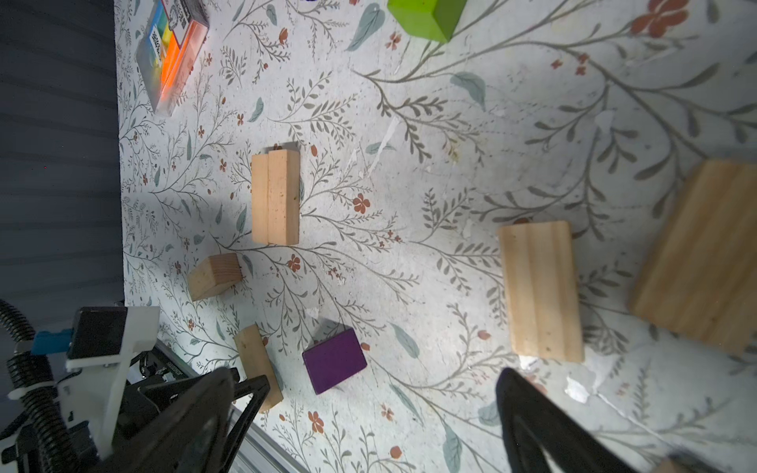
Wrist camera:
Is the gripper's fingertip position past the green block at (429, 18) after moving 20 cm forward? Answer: yes
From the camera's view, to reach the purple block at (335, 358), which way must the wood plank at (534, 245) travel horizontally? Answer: left
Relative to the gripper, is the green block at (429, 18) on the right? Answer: yes
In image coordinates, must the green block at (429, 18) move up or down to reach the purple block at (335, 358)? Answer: down
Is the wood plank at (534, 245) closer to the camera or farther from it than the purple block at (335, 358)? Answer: closer
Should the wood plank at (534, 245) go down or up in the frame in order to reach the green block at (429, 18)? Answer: up
